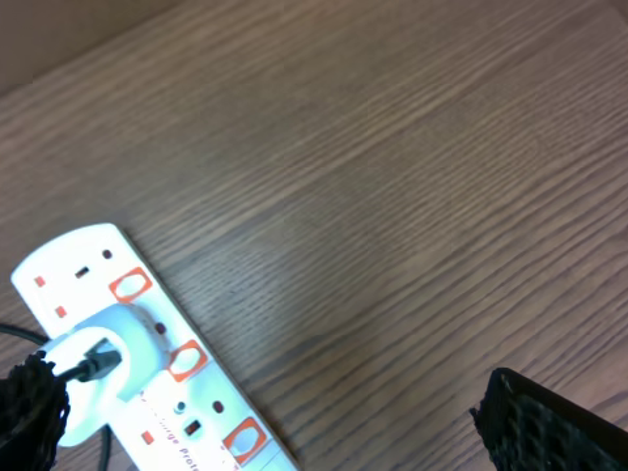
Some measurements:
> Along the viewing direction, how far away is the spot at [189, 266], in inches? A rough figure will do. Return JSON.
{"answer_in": 11}
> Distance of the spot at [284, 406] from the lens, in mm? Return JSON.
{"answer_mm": 256}
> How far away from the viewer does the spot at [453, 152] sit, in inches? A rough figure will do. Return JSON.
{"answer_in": 12}
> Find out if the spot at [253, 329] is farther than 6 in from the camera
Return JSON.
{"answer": true}
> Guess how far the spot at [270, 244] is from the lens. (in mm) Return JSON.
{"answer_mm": 276}
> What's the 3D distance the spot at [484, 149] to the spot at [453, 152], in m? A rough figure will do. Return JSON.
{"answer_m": 0.02}
